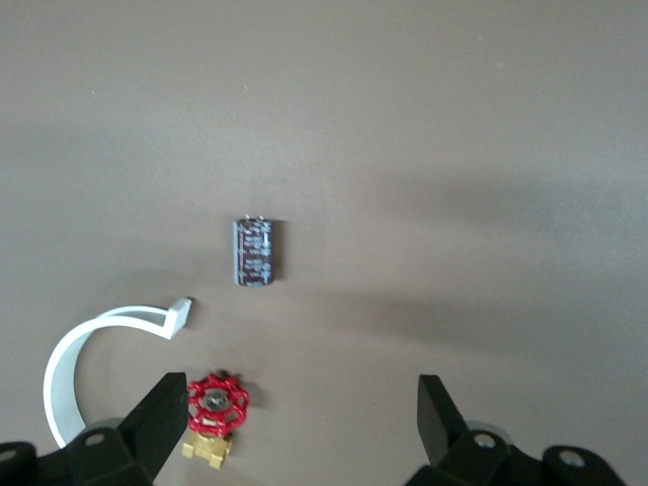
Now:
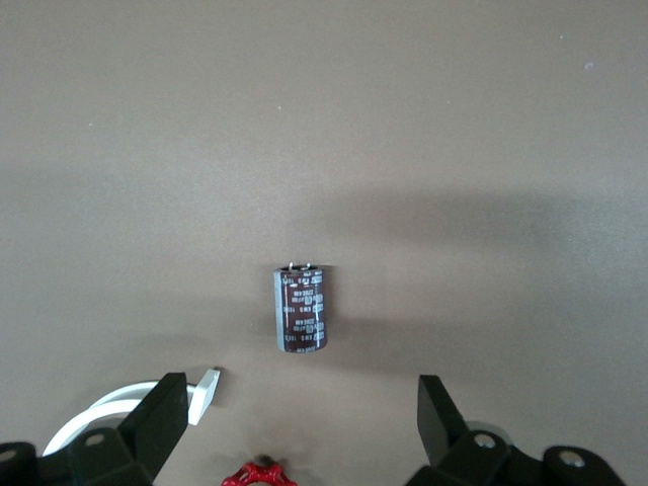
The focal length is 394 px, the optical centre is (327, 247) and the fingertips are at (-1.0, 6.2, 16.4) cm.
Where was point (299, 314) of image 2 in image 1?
[249, 255]
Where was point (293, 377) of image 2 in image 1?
[248, 308]
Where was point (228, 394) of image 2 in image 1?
[197, 319]
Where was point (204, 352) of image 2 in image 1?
[179, 285]
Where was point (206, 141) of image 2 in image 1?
[185, 111]
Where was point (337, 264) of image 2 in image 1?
[288, 220]
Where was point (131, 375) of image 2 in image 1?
[119, 300]
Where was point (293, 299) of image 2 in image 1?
[245, 243]
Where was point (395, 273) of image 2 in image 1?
[339, 232]
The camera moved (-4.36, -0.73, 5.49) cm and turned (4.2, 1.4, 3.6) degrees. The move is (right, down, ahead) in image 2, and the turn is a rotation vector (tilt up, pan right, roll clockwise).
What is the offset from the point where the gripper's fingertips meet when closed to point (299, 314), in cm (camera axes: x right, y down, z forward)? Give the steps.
Same point in image 1: (249, 255)
Lens distortion: small
Without the rotation = (249, 255) rotated by (-4.2, -1.4, -3.6) degrees = (240, 289)
Shift in x = 240 - 299 = -59 px
Pixels from centre = 240 - 327 = -87 px
Depth = (focal length × move right - pixels from centre × move ahead) / shift = (394 × (-4.36) - (-87) × 5.49) / (-59) = (-1717.84 - (-477.63)) / (-59) = -1240.21 / (-59) = 21.0 cm
Right of the camera = (x - centre x) × depth / focal length = (299 - 327) × 21.0 / 394 = -1.5 cm
Down from the camera = (y - centre y) × depth / focal length = (314 - 247) × 21.0 / 394 = 3.6 cm
Offset = (right, down, depth) - fingertips = (-1.5, 3.6, 21.0) - (-1.0, 6.2, 16.4) = (-0.5, -2.6, 4.6) cm
Would closing now pinch that exact spot? no
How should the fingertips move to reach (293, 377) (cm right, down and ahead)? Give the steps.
Same point in image 1: (248, 308)
Lens distortion: small
Without the rotation = (248, 308) rotated by (-4.2, -1.4, -3.6) degrees = (242, 344)
Shift in x = 242 - 293 = -51 px
Pixels from centre = 242 - 327 = -85 px
Depth = (focal length × move right - pixels from centre × move ahead) / shift = (394 × (-4.36) - (-85) × 5.49) / (-51) = (-1717.84 - (-466.65)) / (-51) = -1251.19 / (-51) = 24.5 cm
Right of the camera = (x - centre x) × depth / focal length = (293 - 327) × 24.5 / 394 = -2.1 cm
Down from the camera = (y - centre y) × depth / focal length = (377 - 247) × 24.5 / 394 = 8.1 cm
Offset = (right, down, depth) - fingertips = (-2.1, 8.1, 24.5) - (-1.0, 6.2, 16.4) = (-1.1, 1.9, 8.1) cm
Would closing now pinch that exact spot? no
